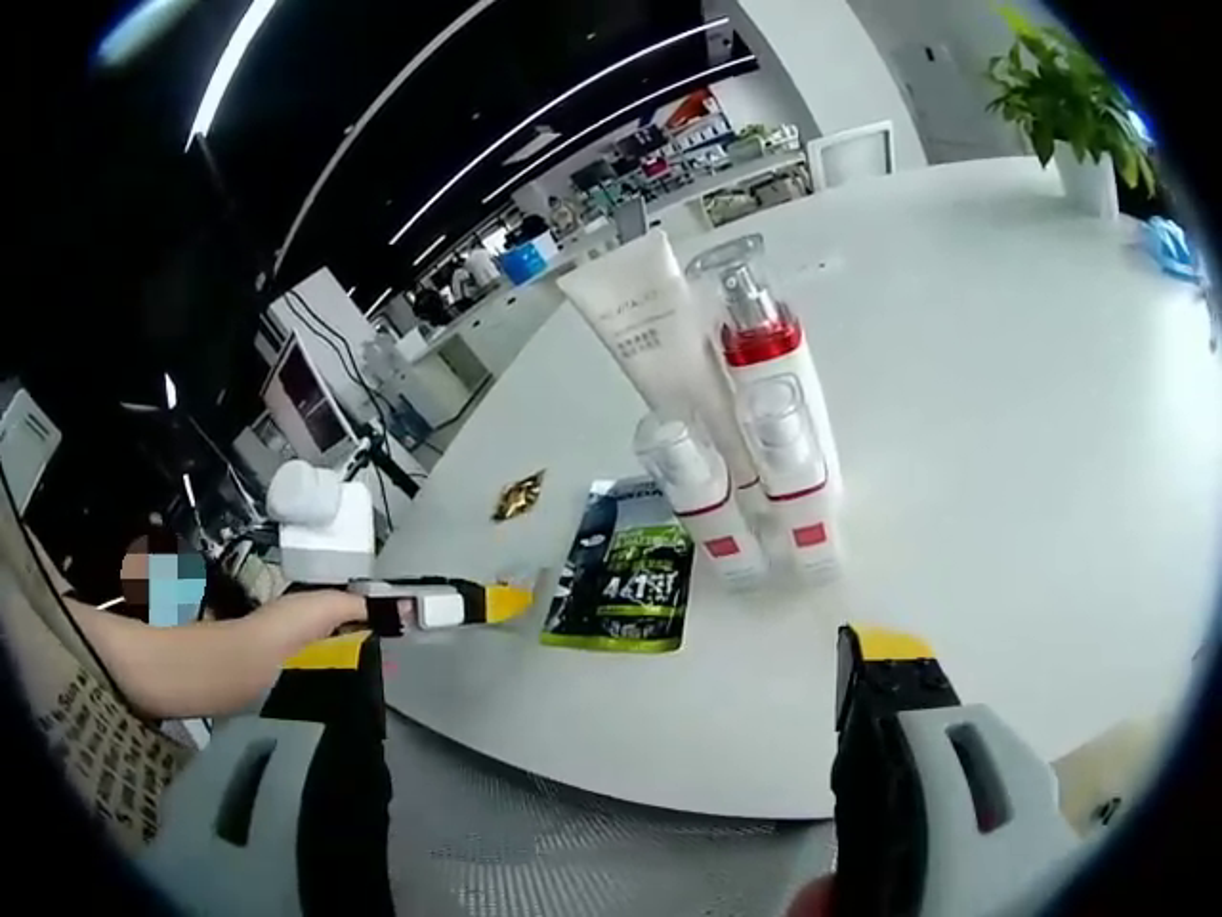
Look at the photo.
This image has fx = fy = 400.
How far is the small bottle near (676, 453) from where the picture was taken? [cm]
That's 16.1 cm.
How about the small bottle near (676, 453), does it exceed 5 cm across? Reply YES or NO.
NO.
